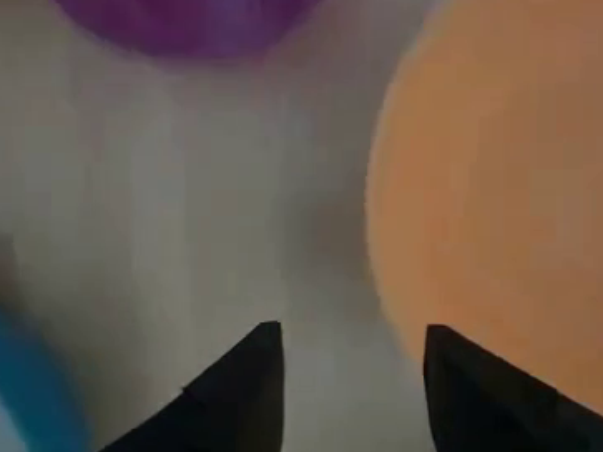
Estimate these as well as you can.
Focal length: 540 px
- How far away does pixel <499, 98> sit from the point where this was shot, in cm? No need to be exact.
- 21 cm.
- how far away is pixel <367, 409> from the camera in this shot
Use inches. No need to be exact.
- 9 in.
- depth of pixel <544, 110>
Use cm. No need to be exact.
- 21 cm.
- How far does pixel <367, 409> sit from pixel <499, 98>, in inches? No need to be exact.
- 5 in.
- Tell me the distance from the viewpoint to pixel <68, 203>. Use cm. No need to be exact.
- 24 cm.
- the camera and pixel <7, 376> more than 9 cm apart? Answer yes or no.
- Yes.
